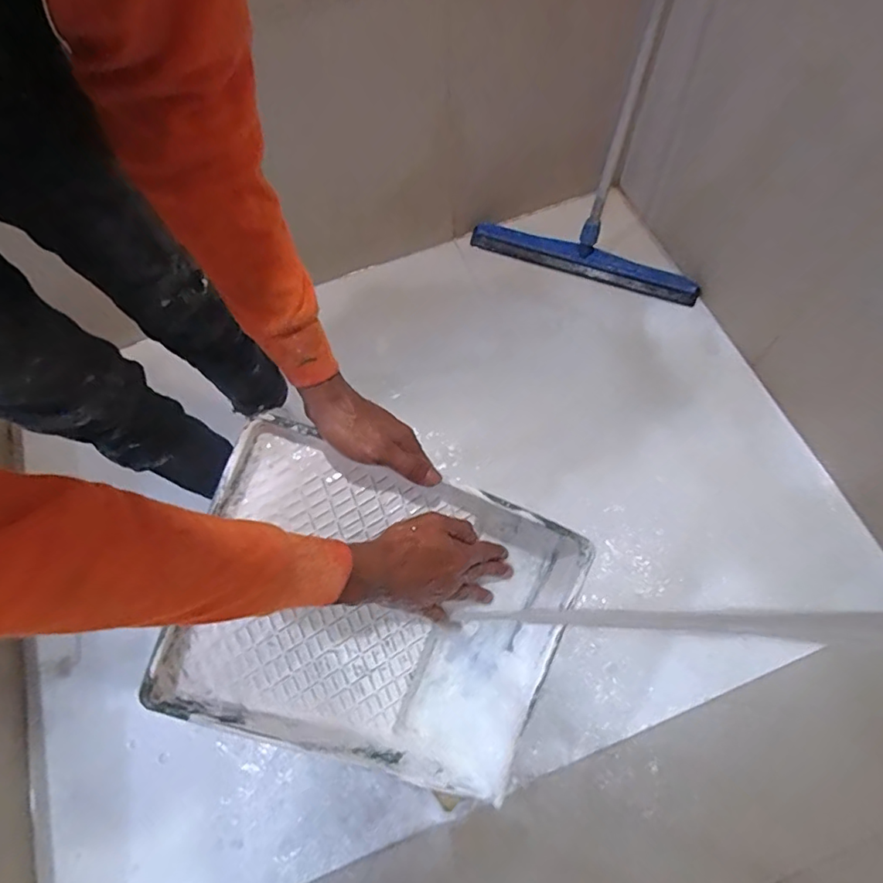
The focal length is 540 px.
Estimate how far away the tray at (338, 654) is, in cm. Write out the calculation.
Edges: (210, 505), (561, 638)
Physical size ~ 37.6 cm
Size in the image = sqrt((561 - 210)**2 + (638 - 505)**2) = 375 px
Depth = focal length * physical size / size in the image = 540 * 37.6 / 375 = 54.1 cm
